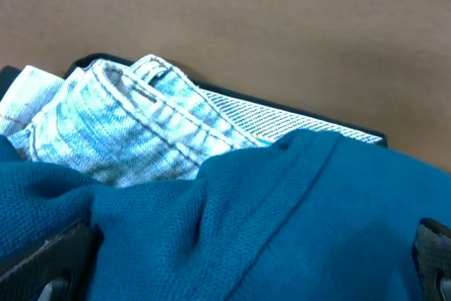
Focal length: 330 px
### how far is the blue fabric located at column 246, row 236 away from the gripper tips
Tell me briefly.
About 0.6cm from the blue fabric located at column 246, row 236.

